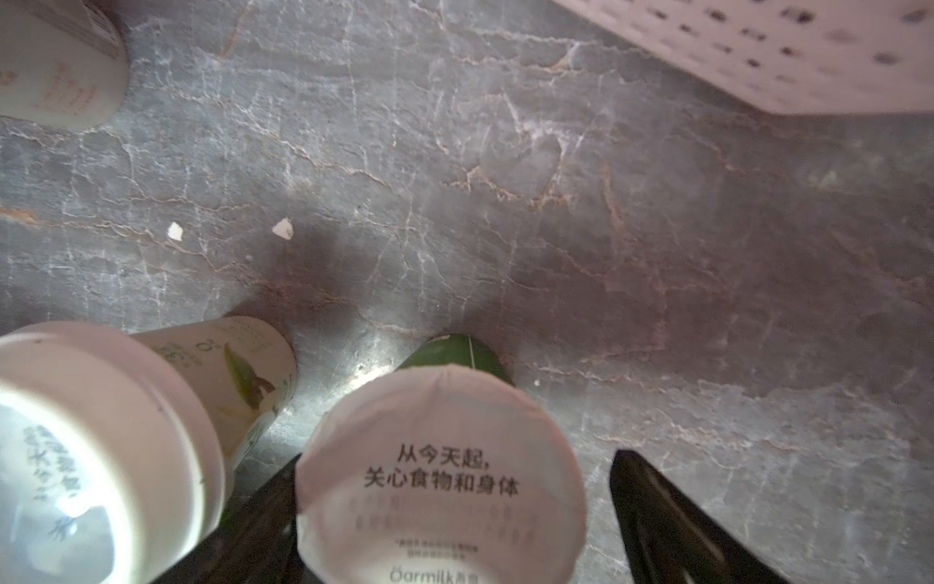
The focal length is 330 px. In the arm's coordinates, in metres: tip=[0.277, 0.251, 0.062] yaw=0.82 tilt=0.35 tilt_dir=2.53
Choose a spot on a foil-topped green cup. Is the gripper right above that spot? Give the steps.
Foil-topped green cup: pixel (440, 484)
Spot straight below the gripper: (463, 473)
Error right in the picture ≈ -0.004 m
Error up in the picture ≈ 0.007 m (as if seen from straight overhead; perspective puts the point's pixel below the landing spot)
Picture right, in the arm's axes = (cos(yaw), sin(yaw)) = (cos(0.82), sin(0.82)) = (0.682, 0.731)
Picture up, in the arm's axes = (-sin(yaw), cos(yaw)) = (-0.731, 0.682)
Move = error right × picture right + error up × picture up = -0.004 × (0.682, 0.731) + 0.007 × (-0.731, 0.682) = (-0.008, 0.002) m
Goal = tip + move = (0.277, 0.251) + (-0.008, 0.002) = (0.269, 0.253) m
Length of the move = √((-0.008)² + 0.002²) = 0.008 m
Lined up (within 0.02 m)? 0.008 < 0.02, so yes
